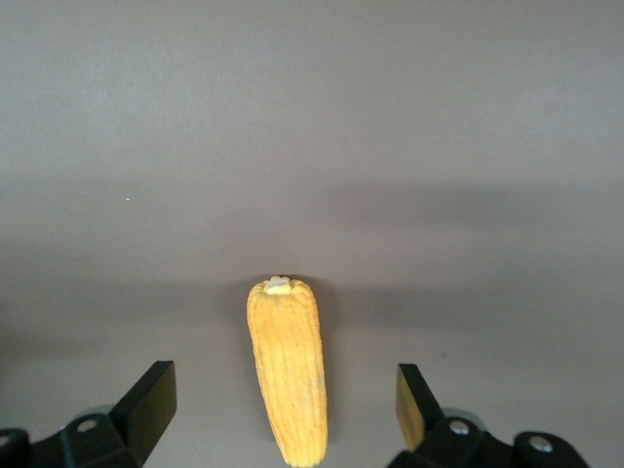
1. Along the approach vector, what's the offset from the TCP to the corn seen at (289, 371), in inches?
about 3.7 in
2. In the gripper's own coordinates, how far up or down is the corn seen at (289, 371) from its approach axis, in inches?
1.8 in down
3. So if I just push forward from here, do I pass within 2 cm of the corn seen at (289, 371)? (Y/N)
N
